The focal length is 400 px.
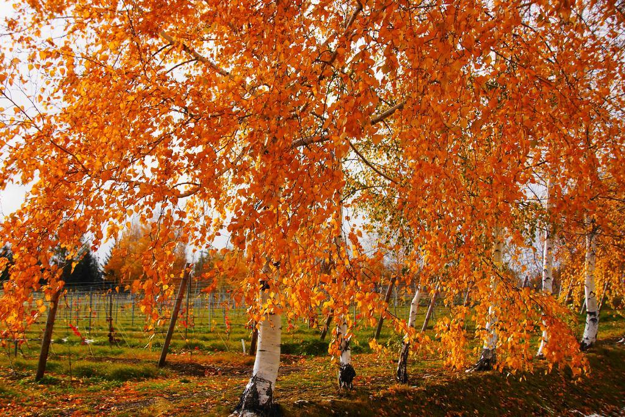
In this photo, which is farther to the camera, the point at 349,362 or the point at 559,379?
the point at 559,379

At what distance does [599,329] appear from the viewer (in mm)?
17391

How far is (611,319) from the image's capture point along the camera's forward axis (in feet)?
65.2

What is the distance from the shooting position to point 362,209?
1083 centimetres

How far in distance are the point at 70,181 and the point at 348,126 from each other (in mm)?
2639

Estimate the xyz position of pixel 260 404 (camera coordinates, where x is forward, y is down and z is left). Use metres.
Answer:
(4.89, 2.40, 0.63)

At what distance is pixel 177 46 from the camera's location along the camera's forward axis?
16.7ft

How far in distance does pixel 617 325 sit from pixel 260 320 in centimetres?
1997

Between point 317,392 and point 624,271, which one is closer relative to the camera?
point 317,392

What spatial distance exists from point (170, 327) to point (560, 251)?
1249cm

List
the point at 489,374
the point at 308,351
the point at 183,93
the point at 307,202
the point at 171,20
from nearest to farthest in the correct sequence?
the point at 307,202, the point at 183,93, the point at 171,20, the point at 489,374, the point at 308,351

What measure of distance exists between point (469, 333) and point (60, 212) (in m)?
16.7

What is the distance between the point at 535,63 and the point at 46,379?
9.18 meters

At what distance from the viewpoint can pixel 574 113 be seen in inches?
143

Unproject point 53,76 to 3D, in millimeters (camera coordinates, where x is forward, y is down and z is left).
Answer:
(4707, -1564, 3060)

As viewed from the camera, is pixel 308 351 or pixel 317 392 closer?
pixel 317 392

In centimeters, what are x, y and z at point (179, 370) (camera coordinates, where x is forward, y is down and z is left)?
(925, 375, 310)

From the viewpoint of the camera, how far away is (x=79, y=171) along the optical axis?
3.53 m

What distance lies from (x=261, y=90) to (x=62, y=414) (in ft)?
17.1

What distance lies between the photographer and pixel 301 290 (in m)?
3.55

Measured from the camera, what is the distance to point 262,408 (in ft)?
16.0

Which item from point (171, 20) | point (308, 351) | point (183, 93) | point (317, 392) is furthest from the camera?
point (308, 351)

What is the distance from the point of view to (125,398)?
21.1 ft
